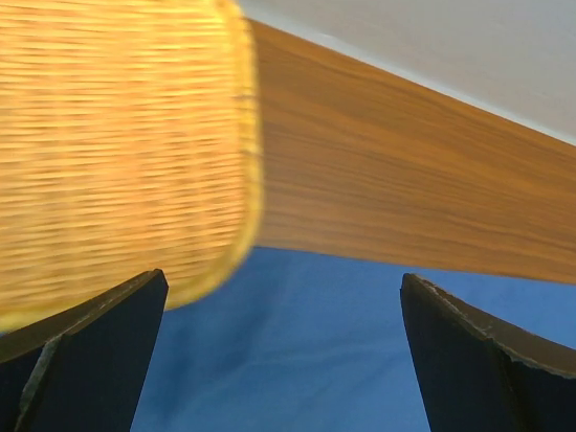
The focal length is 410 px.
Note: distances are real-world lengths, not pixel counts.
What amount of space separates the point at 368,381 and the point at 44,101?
0.245m

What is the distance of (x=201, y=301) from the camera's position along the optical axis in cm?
23.0

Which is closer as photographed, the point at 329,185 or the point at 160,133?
the point at 160,133

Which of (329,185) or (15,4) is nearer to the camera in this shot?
(15,4)

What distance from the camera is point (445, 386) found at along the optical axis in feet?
0.336

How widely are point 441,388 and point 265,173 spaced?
0.583ft

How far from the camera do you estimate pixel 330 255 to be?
26.0cm

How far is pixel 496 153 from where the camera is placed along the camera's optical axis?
32.9 cm

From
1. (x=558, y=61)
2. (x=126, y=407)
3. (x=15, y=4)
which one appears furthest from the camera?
(x=558, y=61)

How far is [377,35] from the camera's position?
279 mm

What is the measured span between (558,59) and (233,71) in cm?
21.6

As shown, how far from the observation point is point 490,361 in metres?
0.079

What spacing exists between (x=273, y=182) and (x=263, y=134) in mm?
31

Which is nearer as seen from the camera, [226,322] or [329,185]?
[226,322]

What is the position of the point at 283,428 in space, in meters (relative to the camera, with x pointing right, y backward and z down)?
(-0.003, -0.238, 0.125)

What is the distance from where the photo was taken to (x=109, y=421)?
10.8cm

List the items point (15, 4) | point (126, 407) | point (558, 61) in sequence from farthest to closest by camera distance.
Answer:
point (558, 61) → point (15, 4) → point (126, 407)

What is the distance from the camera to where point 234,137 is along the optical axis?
235mm

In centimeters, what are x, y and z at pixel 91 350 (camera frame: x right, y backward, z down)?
(-4.7, -9.8, 3.2)

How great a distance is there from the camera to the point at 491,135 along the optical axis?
32.9 cm

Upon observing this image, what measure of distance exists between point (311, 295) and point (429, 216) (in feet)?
0.373

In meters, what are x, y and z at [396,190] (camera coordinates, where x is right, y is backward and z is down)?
(0.078, -0.292, -0.018)

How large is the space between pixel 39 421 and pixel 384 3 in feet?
0.866
